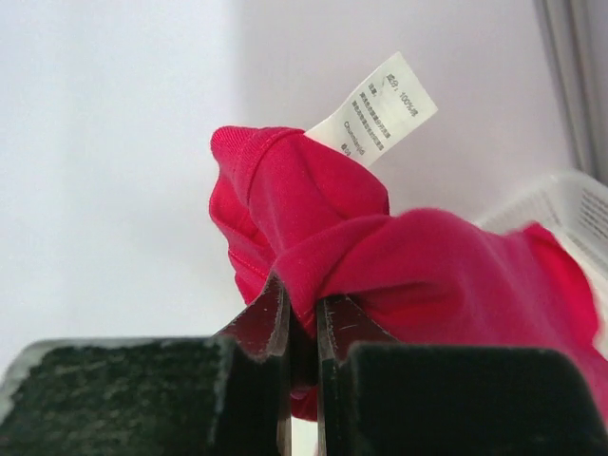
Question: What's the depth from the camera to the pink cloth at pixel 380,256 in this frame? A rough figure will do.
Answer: Estimated at 13 cm.

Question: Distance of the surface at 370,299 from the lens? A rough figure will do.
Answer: Maybe 13 cm.

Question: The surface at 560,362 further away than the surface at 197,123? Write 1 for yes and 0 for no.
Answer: 0

